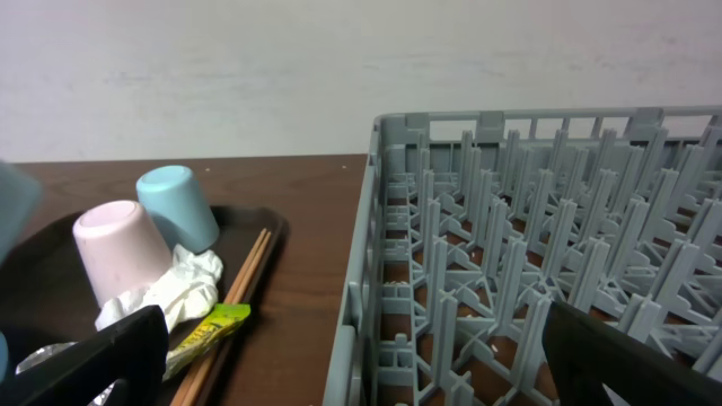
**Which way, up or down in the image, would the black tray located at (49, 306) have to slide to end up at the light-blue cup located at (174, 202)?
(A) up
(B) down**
(A)

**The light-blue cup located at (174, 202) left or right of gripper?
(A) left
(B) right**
(A)

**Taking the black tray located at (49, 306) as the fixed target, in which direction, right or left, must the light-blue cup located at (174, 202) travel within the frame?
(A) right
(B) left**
(B)

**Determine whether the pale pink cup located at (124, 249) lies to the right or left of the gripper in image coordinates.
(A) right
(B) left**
(B)

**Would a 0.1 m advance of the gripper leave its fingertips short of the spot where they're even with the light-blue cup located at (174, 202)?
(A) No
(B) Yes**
(B)

